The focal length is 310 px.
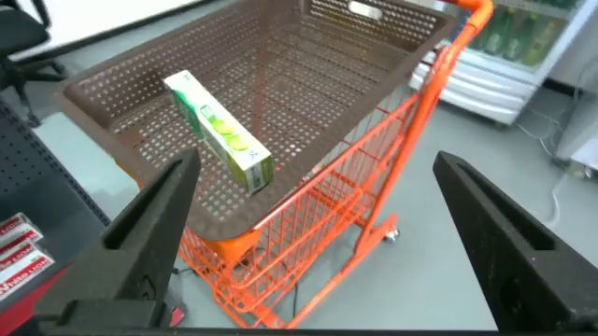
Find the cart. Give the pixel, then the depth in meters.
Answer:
(374, 56), 0.585 meters

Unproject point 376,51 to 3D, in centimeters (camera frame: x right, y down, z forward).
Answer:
(15.2, -22.5, 59.2)

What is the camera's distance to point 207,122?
1.308ft

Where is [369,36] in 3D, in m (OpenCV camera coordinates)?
(0.147, -0.269, 0.625)

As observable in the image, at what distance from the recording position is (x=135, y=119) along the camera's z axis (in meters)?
0.485

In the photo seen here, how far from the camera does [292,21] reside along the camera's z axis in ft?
2.205

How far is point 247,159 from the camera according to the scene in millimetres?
353

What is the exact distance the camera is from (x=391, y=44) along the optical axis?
60.7cm

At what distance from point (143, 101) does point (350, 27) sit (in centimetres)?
43.3

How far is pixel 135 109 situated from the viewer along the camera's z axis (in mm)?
498

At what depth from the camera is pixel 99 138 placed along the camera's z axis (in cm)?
35.0

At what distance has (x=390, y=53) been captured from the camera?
58.9cm
